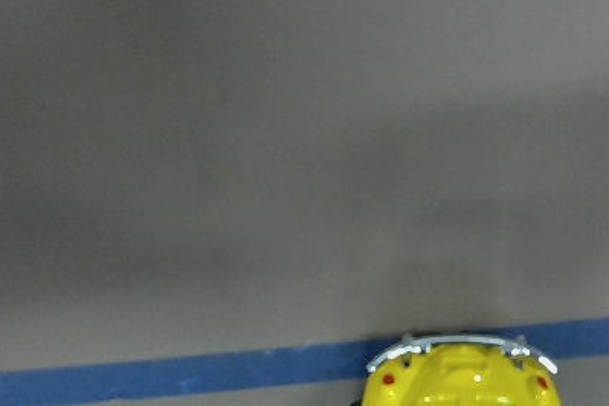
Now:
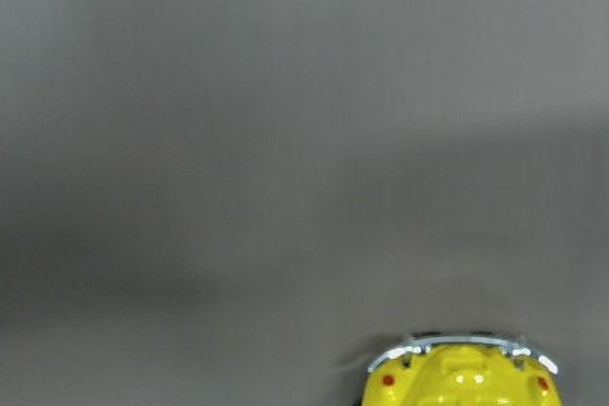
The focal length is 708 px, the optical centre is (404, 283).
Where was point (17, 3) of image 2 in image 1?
out of view
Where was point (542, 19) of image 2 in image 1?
out of view
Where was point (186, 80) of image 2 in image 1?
out of view
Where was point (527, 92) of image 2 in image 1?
out of view
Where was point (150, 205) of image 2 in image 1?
out of view
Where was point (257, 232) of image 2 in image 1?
out of view
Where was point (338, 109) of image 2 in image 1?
out of view
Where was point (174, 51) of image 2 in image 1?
out of view
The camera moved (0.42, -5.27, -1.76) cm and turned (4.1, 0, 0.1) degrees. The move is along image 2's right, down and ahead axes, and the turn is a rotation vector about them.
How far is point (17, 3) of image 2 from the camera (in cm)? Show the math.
Match in image 1: out of view, so can't triangulate
Estimated depth ≈ 13.7 cm
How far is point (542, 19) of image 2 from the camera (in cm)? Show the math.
Match in image 1: out of view, so can't triangulate
Estimated depth ≈ 14.4 cm
